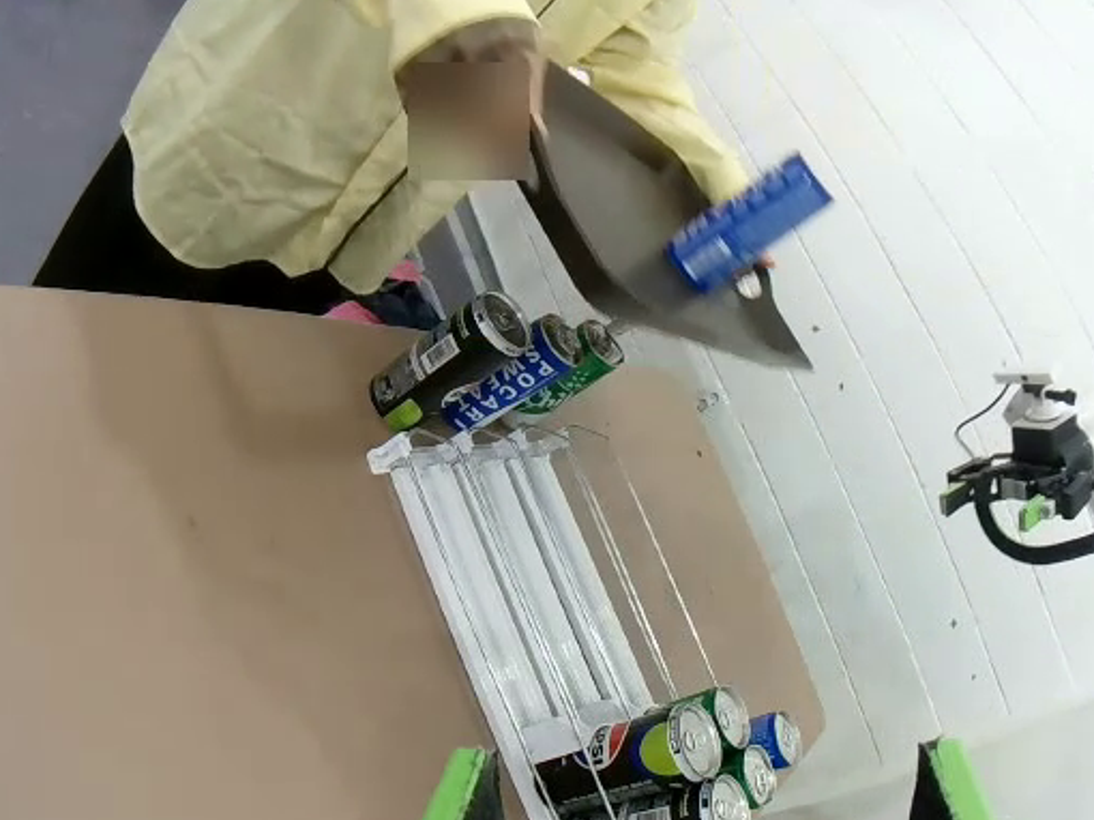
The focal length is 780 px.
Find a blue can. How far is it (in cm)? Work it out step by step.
Location: (554, 357)
Opposite edges: (460, 430), (574, 329)
Apparent size = sqrt((574 - 460)^2 + (430 - 329)^2) = 152 px
Physical size: about 12.8 cm
Depth = focal length * physical size / apparent size = 780 * 12.8 / 152 = 65.7 cm
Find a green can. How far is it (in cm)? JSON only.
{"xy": [605, 357], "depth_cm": 69.2}
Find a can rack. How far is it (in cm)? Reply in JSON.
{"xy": [515, 535], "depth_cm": 67.9}
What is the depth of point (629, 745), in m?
0.521
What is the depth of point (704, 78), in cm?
211.1
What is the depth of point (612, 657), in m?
0.726
